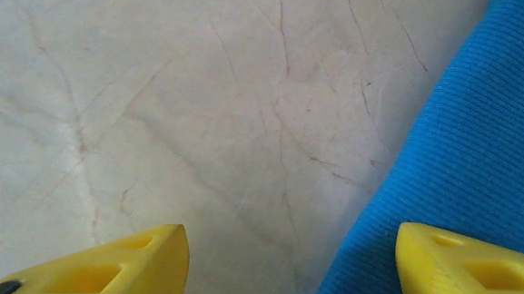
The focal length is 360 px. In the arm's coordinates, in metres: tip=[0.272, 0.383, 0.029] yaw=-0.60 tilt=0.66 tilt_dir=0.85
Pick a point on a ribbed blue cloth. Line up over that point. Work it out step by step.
Ribbed blue cloth: at (487, 169)
Where the gripper would land: (287, 236)
Gap right in the picture ~ 0.052 m
Gap up in the picture ~ 0.019 m
Picture right, in the arm's axes = (cos(yaw), sin(yaw)) = (cos(-0.60), sin(-0.60)) = (0.825, -0.565)
Picture up, in the arm's axes = (-sin(yaw), cos(yaw)) = (0.565, 0.825)
Move = gap right * picture right + gap up * picture up = 0.052 * (0.825, -0.565) + 0.019 * (0.565, 0.825) = (0.054, -0.014) m
New position = tip + move = (0.272, 0.383) + (0.054, -0.014) = (0.326, 0.369) m
Length of the move = sqrt(0.054**2 + (-0.014)**2) = 0.056 m
Lined up already (within 0.02 m)? 0.056 >= 0.02, so no
